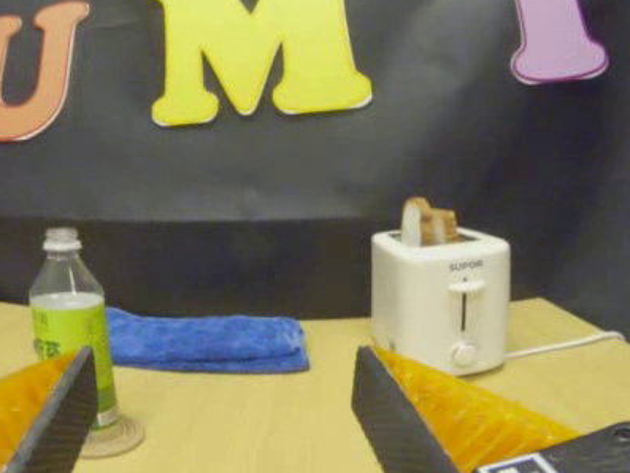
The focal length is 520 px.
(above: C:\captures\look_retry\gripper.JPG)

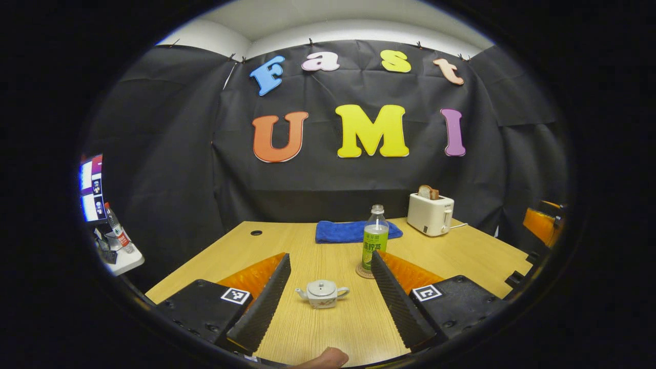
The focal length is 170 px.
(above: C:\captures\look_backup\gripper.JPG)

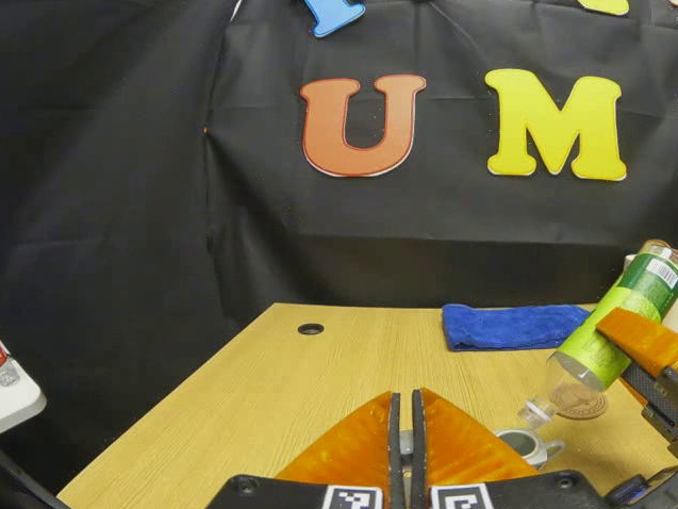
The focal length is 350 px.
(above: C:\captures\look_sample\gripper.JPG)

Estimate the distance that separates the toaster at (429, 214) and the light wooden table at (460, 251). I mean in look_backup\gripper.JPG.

0.202 metres

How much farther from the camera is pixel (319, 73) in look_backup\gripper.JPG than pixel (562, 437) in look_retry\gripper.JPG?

0.570 metres

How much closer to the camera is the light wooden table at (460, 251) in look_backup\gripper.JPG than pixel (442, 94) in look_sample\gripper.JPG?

0.295 metres

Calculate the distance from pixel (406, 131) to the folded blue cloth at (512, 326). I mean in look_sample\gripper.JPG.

0.513 metres

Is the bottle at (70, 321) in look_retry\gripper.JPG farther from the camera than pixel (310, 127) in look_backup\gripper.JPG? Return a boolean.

false

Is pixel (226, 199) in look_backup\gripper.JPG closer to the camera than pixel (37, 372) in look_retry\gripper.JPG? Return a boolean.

false

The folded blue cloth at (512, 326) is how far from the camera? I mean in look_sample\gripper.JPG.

0.547 metres

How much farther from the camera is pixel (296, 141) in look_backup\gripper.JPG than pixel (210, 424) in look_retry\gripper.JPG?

0.288 metres

